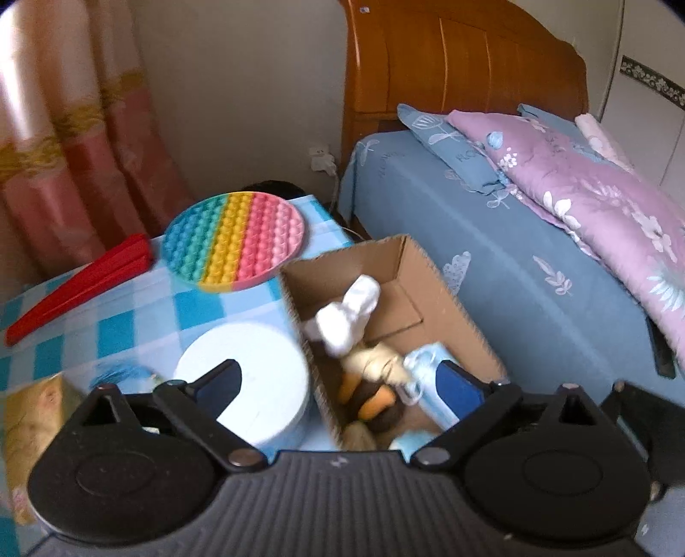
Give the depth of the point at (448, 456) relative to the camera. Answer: Looks like 0.060 m.
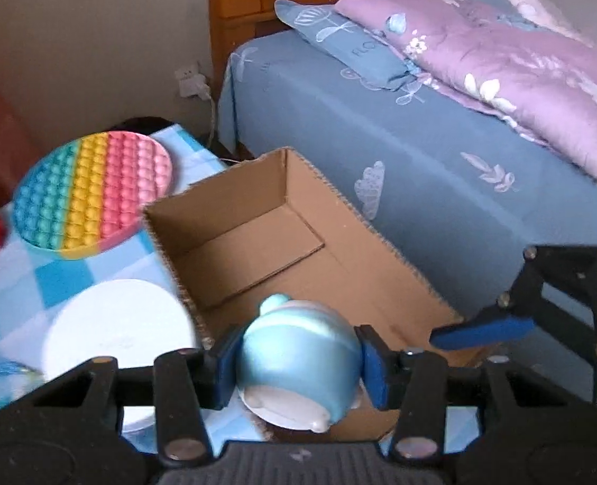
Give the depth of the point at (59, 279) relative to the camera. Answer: Looks like 0.320 m.
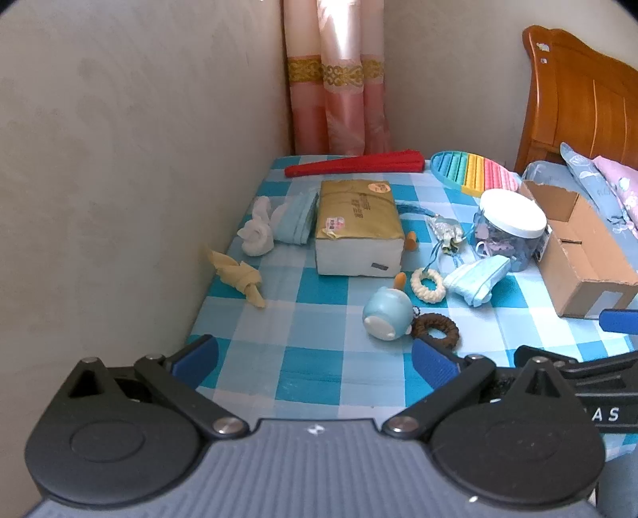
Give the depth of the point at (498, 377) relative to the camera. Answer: Looks like 0.080 m.
